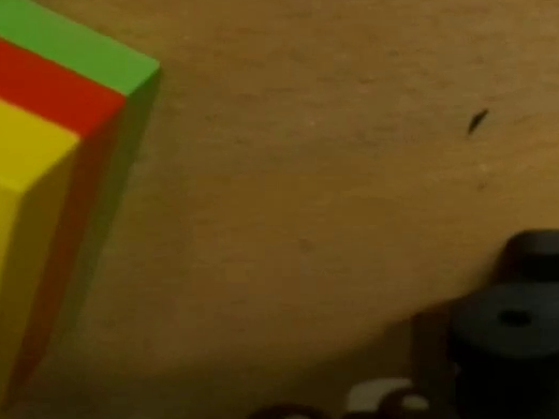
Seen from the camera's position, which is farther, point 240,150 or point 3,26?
point 240,150

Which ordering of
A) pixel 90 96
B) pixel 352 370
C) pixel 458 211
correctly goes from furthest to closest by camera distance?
1. pixel 352 370
2. pixel 458 211
3. pixel 90 96

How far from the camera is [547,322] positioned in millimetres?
141

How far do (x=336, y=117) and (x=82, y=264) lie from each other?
5.8 centimetres

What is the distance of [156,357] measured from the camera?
186 millimetres

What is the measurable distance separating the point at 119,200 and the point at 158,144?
1.5 cm

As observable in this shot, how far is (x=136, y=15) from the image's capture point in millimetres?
149

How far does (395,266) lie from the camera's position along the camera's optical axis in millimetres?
164

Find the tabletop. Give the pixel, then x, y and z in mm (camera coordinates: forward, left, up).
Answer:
(359,58), at (145, -15, 28)

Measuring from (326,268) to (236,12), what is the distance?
0.181 ft

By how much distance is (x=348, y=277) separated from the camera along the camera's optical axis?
16.7 centimetres

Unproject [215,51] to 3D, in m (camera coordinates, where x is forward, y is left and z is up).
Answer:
(0.149, 0.011, 0.029)

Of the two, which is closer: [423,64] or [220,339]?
[423,64]

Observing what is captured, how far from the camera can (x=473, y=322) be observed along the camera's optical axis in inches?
5.67

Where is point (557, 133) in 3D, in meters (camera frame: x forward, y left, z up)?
(0.144, -0.053, 0.015)

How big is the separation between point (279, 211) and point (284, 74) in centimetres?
2.9

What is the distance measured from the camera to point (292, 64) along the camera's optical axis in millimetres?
148

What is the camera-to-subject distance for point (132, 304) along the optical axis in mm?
180
